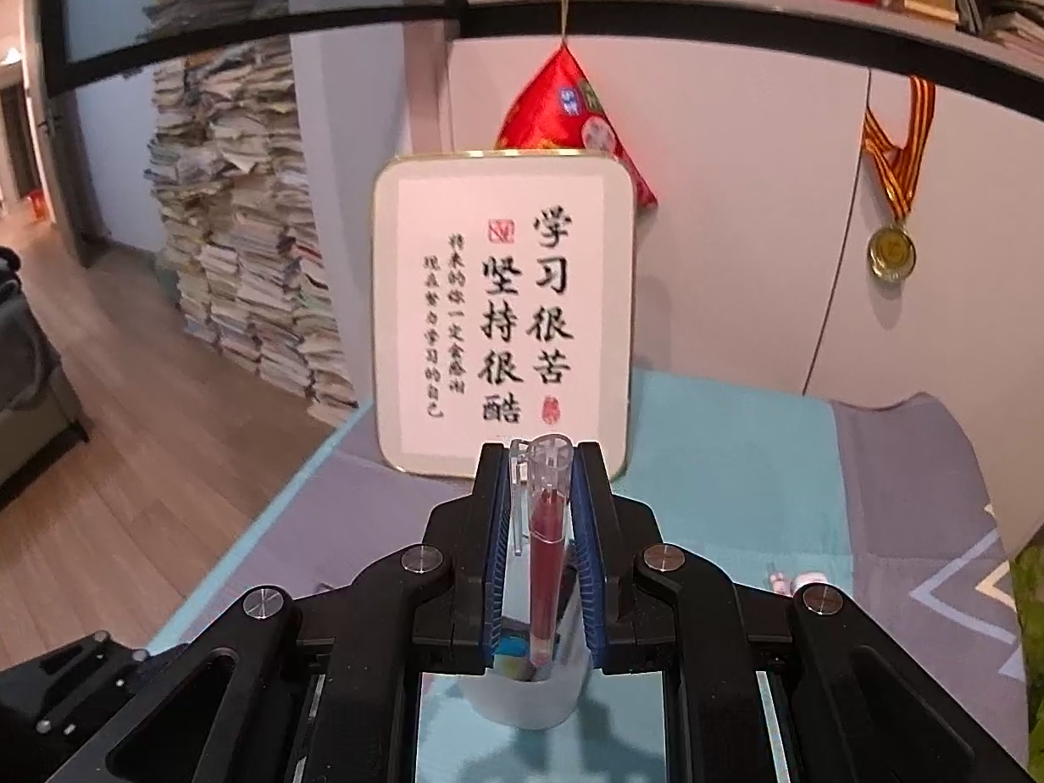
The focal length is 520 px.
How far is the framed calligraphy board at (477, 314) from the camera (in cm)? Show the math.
True size ≈ 18.7 cm
Edge pixels: (374, 314), (631, 314)
Size in the image = 631 - 374 = 257 px
Distance from the camera = focal length × true size / size in the image = 520 × 18.7 / 257 = 37.8 cm
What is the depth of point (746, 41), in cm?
47.4
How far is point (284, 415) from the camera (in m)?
1.197
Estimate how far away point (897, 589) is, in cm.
26.6
